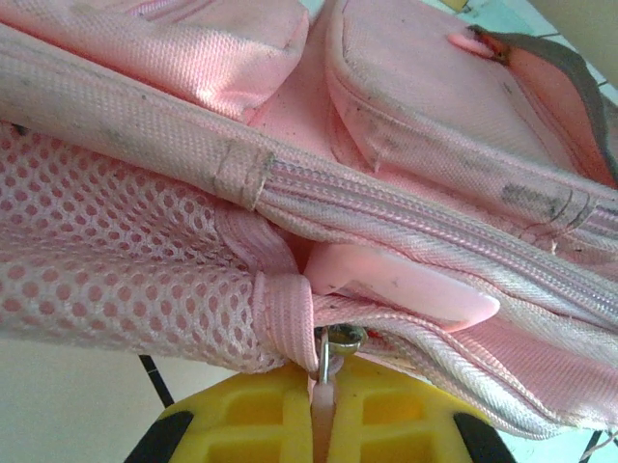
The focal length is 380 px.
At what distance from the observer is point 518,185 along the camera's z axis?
0.327 feet

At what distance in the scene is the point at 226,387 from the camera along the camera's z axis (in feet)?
0.240

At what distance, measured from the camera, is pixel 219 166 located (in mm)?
66

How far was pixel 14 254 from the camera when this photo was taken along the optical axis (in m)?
0.065

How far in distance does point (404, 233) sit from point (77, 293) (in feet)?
0.188

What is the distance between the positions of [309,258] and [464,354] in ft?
0.118

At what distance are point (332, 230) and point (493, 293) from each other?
3.4cm

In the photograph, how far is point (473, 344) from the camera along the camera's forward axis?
0.253 feet

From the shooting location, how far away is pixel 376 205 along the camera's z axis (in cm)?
6.9

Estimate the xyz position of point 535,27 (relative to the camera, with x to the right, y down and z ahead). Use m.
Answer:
(0.325, -0.294, 0.538)

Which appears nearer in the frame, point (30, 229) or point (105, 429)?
point (30, 229)

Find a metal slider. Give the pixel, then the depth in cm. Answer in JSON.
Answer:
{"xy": [340, 339], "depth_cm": 7.6}

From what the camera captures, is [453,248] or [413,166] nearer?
[453,248]

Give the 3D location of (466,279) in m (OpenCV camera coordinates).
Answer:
(0.030, 0.009, 0.072)

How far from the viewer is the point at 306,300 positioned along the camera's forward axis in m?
0.067

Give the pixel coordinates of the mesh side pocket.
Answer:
(106, 252)

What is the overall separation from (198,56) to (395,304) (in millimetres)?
66

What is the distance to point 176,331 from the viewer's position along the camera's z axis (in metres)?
0.066
